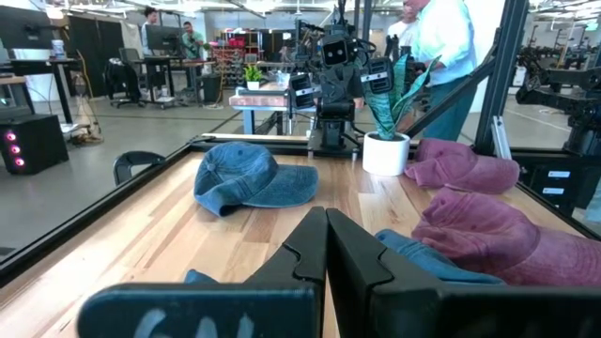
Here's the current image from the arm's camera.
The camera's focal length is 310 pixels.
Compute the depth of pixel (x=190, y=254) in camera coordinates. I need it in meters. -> 0.39 m
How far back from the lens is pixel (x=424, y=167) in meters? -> 0.60 m
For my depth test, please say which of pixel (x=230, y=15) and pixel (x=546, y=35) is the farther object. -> Pixel (x=230, y=15)
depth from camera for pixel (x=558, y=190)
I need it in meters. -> 0.77 m
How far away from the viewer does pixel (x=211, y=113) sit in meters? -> 4.48 m
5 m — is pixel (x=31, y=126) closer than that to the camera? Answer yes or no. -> Yes
